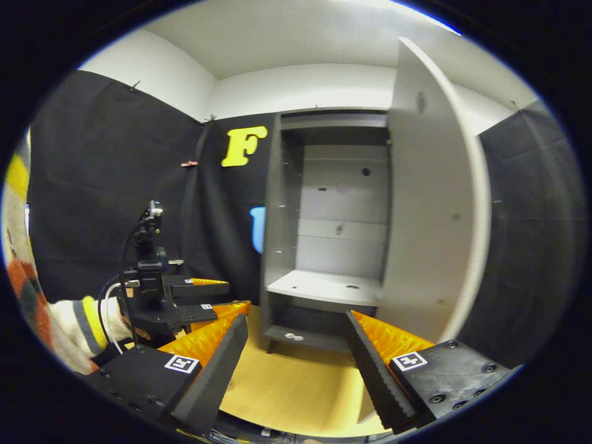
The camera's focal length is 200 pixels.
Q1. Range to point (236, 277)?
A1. About 40.4 inches

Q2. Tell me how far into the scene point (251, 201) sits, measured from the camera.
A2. About 41.4 inches

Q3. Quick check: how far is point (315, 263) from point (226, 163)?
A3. About 34.5 inches

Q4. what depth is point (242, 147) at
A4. About 44.8 inches

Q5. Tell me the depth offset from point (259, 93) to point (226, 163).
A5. About -8.3 inches

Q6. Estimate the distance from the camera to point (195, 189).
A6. About 45.2 inches

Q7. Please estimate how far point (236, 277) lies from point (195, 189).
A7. About 27.0 inches

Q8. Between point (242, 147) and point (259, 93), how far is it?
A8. About 29.7 inches

